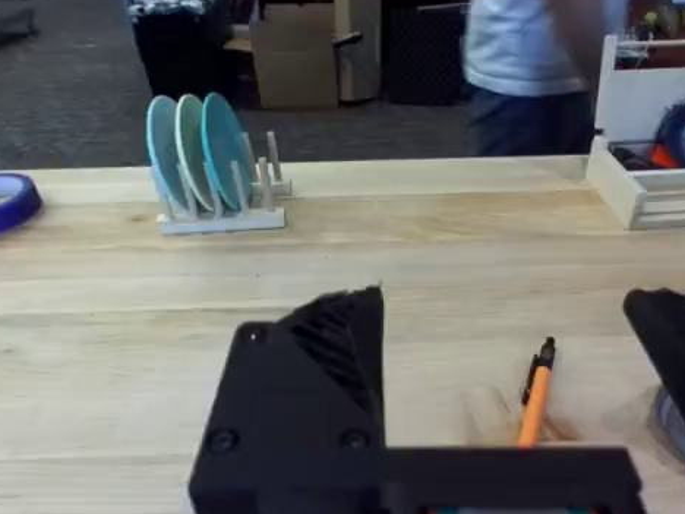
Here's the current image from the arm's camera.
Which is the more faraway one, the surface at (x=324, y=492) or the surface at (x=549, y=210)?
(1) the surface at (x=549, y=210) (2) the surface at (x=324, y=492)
1
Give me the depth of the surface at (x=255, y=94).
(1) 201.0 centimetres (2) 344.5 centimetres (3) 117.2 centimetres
2
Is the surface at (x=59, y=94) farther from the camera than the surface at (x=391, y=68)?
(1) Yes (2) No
1
